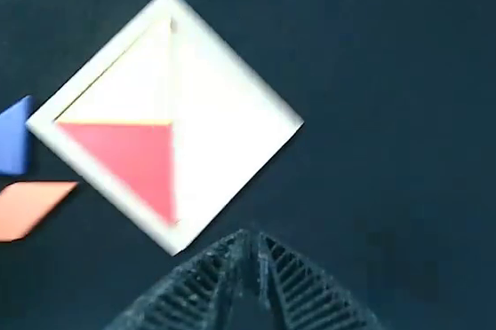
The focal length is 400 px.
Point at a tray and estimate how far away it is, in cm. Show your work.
Location: (265, 110)
Endpoints: (96, 54), (235, 194)
Apparent size = √((235 − 96)² + (194 − 54)²) = 197 px
True size ≈ 12.2 cm
Distance = focal length × true size ÷ apparent size = 400 × 12.2 ÷ 197 = 24.8 cm
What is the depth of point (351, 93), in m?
0.28
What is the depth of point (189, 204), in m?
0.27
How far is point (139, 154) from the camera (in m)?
0.26
